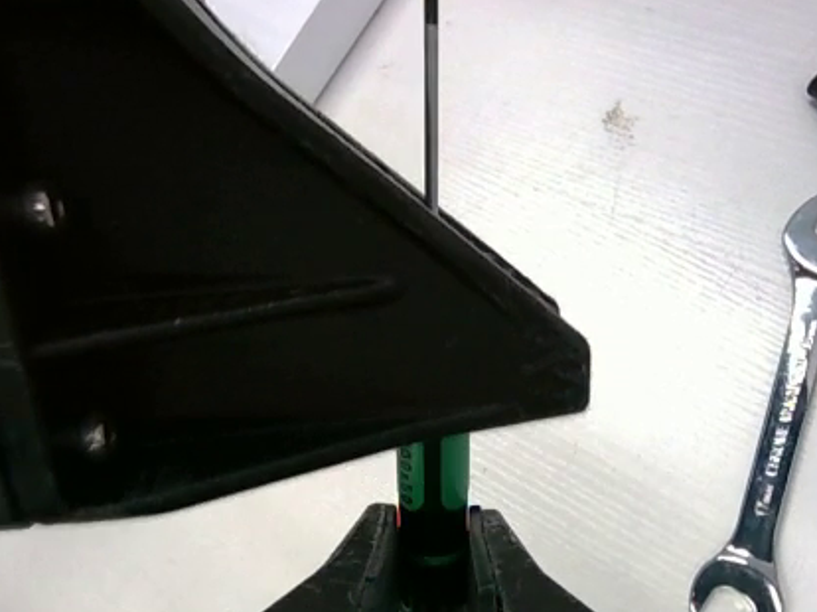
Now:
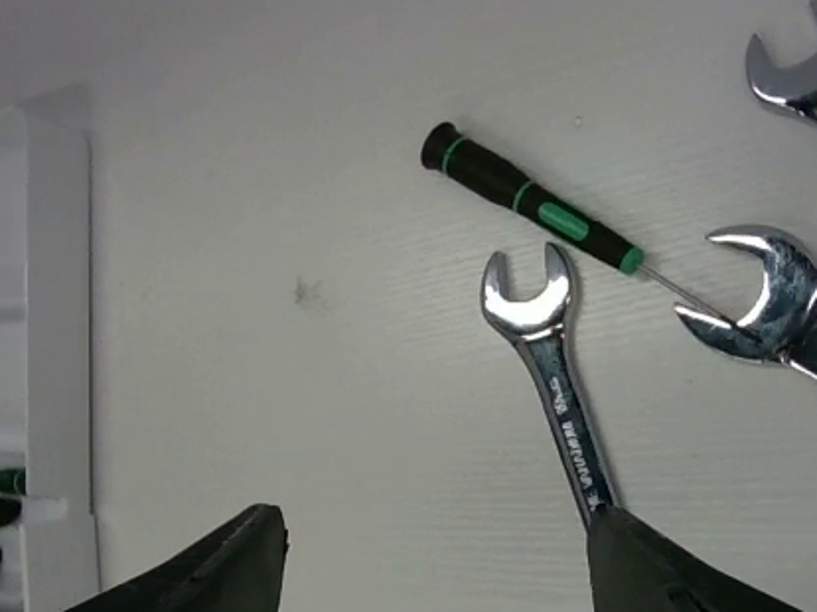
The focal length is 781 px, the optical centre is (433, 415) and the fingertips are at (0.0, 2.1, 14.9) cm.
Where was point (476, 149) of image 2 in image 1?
out of view
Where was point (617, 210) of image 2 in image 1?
out of view
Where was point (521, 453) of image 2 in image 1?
[737, 362]
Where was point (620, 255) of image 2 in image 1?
out of view
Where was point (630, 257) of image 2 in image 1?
out of view
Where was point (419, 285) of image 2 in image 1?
[733, 178]
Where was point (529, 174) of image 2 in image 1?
out of view
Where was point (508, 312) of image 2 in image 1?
[803, 246]
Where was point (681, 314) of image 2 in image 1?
out of view
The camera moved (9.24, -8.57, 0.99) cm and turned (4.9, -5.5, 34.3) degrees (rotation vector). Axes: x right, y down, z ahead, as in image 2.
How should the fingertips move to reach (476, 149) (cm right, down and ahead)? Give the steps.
Match in image 1: out of view, so can't triangulate
Depth by eye ~ 29.4 cm
Right of the camera = (x - centre x) * depth / focal length = (476 - 433) * 29.4 / 781 = 1.6 cm
Down from the camera = (y - centre y) * depth / focal length = (149 - 415) * 29.4 / 781 = -10.0 cm
Offset = (right, down, depth) - fingertips = (1.6, -10.0, 29.4) - (0.0, 2.1, 14.9) = (1.6, -12.1, 14.5) cm
Between the fingers? no
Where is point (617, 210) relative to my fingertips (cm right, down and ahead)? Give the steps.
Match in image 1: out of view, so can't triangulate
Depth by eye ~ 27.7 cm
Right of the camera = (x - centre x) * depth / focal length = (617 - 433) * 27.7 / 781 = 6.5 cm
Down from the camera = (y - centre y) * depth / focal length = (210 - 415) * 27.7 / 781 = -7.3 cm
Offset = (right, down, depth) - fingertips = (6.5, -7.3, 27.7) - (0.0, 2.1, 14.9) = (6.5, -9.4, 12.8) cm
Between the fingers? no
